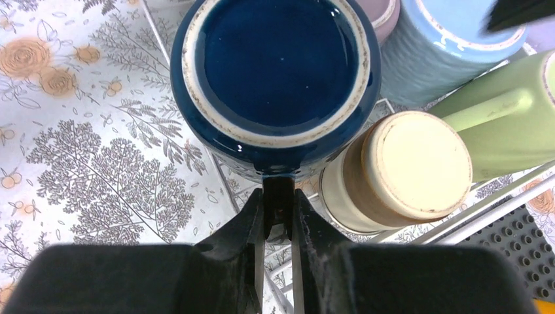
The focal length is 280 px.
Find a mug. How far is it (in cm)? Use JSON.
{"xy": [274, 67], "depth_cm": 10.7}
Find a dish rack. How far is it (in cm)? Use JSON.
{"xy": [434, 232], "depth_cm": 28.5}
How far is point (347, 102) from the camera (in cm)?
10.2
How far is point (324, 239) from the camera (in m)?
0.08
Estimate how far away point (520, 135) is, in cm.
18.0
